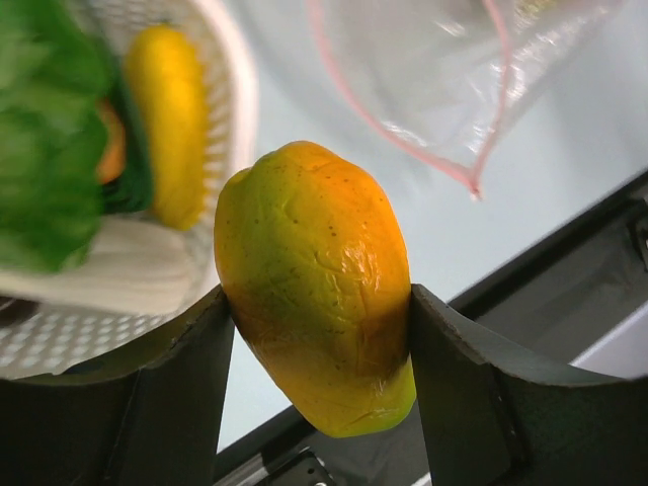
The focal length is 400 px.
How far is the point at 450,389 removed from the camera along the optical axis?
0.094 m

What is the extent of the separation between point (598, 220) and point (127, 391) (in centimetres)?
49.1

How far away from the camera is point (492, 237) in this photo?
388mm

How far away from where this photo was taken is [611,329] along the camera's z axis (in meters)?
0.451

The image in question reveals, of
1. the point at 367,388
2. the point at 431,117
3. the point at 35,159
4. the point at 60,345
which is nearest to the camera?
the point at 367,388

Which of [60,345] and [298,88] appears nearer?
[60,345]

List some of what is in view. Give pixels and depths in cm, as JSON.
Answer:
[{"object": "orange-yellow fruit", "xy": [304, 223], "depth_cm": 11.2}, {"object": "white basket", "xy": [241, 96], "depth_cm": 21.6}]

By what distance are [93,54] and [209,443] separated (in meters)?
0.177

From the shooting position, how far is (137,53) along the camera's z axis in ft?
0.737

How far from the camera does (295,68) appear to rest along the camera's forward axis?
0.307 meters

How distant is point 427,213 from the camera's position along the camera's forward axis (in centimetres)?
36.2

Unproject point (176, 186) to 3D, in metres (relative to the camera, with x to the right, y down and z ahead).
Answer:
(-0.088, -0.030, 0.233)

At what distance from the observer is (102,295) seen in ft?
0.668

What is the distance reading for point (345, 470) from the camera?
0.378 metres

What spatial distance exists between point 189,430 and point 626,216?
0.498 meters

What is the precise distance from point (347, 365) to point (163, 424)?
54mm

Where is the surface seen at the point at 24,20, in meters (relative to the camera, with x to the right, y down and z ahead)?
(-0.117, -0.083, 0.154)

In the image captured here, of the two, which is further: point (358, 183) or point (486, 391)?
point (358, 183)
